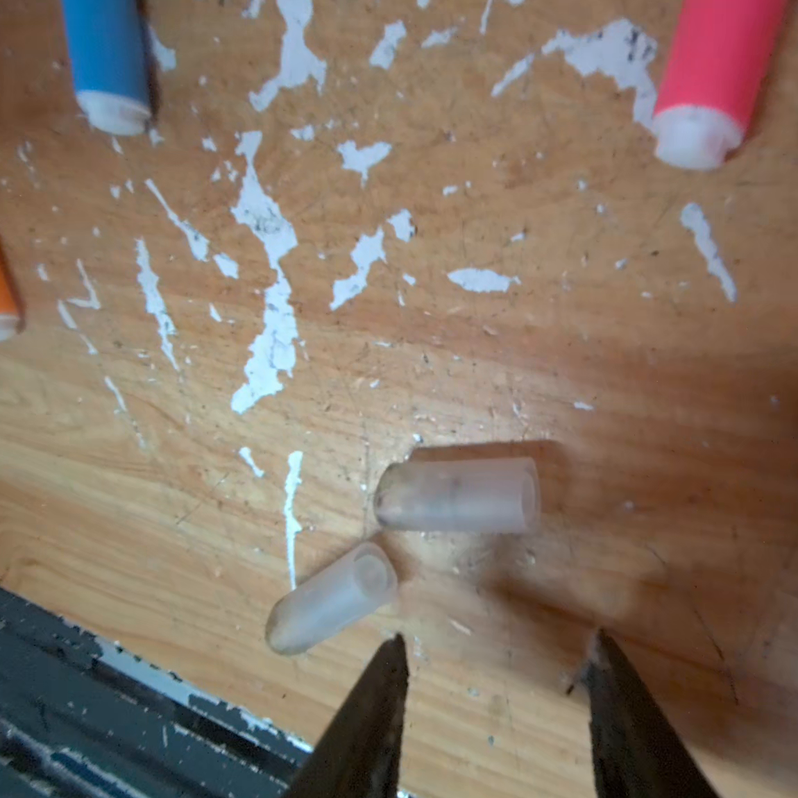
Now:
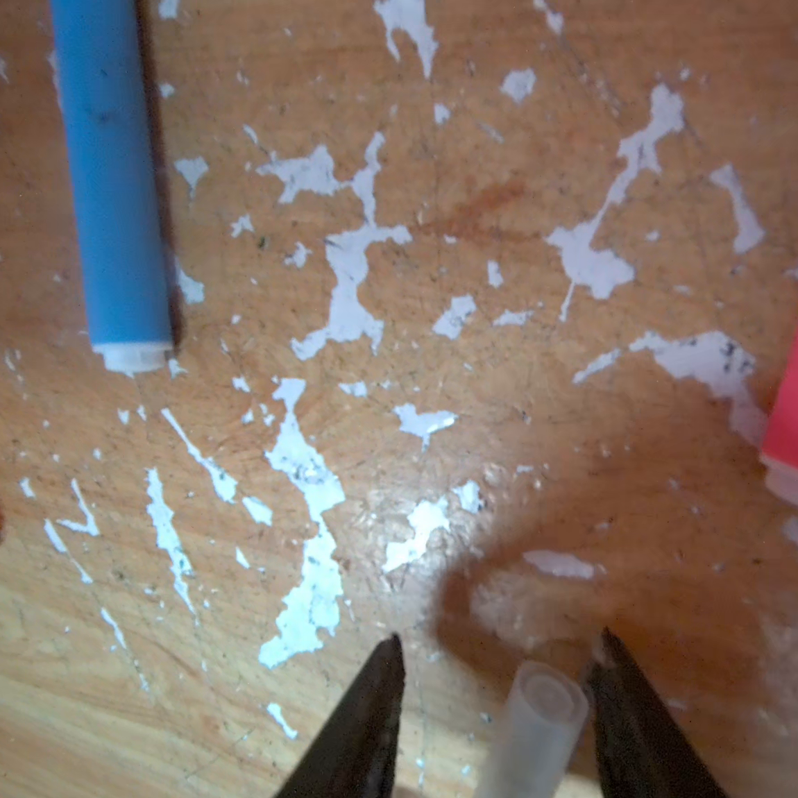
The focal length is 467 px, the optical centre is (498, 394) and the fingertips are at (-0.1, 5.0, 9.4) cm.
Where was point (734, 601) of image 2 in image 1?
[634, 297]
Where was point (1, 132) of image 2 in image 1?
out of view
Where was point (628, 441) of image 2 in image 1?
[540, 148]
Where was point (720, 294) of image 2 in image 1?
out of view
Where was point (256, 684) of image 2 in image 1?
[230, 431]
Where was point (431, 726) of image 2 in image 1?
[372, 452]
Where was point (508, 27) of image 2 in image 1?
out of view
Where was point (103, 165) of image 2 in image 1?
out of view
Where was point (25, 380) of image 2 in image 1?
[36, 170]
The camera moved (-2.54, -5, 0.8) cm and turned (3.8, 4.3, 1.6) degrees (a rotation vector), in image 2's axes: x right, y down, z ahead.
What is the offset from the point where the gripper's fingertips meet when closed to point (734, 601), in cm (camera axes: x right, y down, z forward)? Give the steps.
Same point in image 1: (634, 297)
Lens distortion: small
Corrected for the turn = (634, 297) rotated by (-3.8, -4.3, -1.6) degrees = (593, 327)
Parallax in y = 327 - 601 = -274 px
Pixels from centre = 327 - 394 = -67 px
Depth = (focal length * move down - pixels from centre * move ahead) / parallax = (467 * (-5) - (-67) * 0.8) / (-274) = (-2335 - (-53.6)) / (-274) = -2281.4 / (-274) = 8.3 cm
Right of the camera ≈ 4.2 cm
Down from the camera ≈ 3.5 cm
From the fingertips = (right, down, depth) - fingertips = (4.2, 3.5, 8.3) - (-0.1, 5.0, 9.4) = (4.3, -1.5, -1.1) cm
Between the fingers? no
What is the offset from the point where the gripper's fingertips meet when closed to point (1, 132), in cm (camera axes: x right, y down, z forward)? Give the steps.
Same point in image 1: out of view, so can't triangulate
Estimated depth ≈ 12.8 cm
Right of the camera ≈ -13.7 cm
Down from the camera ≈ -6.7 cm
From the fingertips = (right, down, depth) - fingertips = (-13.7, -6.7, 12.8) - (-0.1, 5.0, 9.4) = (-13.6, -11.7, 3.4) cm
Between the fingers? no
